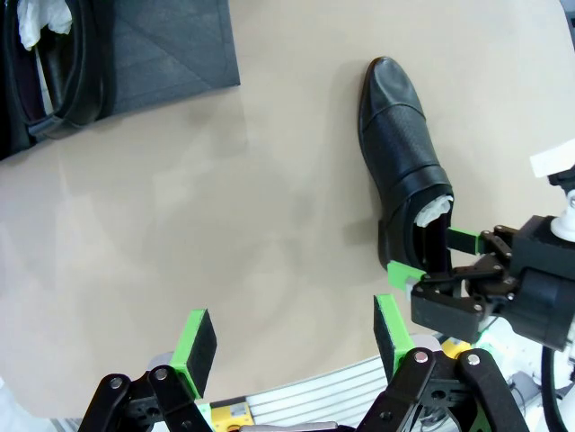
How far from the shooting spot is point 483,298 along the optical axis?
0.700ft

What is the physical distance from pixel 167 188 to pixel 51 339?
275 millimetres

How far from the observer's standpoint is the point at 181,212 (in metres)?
0.352

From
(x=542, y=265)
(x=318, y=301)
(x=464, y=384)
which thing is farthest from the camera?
(x=318, y=301)

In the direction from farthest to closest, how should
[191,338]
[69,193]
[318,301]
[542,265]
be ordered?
1. [318,301]
2. [69,193]
3. [542,265]
4. [191,338]

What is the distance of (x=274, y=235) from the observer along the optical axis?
380mm

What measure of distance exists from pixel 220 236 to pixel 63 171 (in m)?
0.205

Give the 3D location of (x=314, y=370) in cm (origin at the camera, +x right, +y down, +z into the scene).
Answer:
(3.5, 21.0, 43.0)

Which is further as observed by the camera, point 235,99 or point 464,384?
point 235,99

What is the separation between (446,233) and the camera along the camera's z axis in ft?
1.046

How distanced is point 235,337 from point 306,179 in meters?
0.217

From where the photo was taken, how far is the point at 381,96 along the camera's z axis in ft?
1.104

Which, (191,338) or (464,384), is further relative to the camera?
(191,338)

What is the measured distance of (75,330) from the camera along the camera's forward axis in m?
0.348

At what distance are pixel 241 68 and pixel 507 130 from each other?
0.412 m

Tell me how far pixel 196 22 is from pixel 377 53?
0.748 ft

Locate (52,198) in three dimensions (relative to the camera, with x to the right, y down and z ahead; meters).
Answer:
(-0.279, -0.027, 0.313)

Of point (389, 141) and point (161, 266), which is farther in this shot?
point (161, 266)

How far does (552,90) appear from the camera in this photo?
1.434ft

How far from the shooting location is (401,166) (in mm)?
327

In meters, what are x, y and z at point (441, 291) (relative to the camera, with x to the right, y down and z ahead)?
(0.124, 0.057, 0.243)

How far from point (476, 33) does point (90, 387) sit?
780mm

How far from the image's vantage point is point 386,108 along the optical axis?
0.336 metres
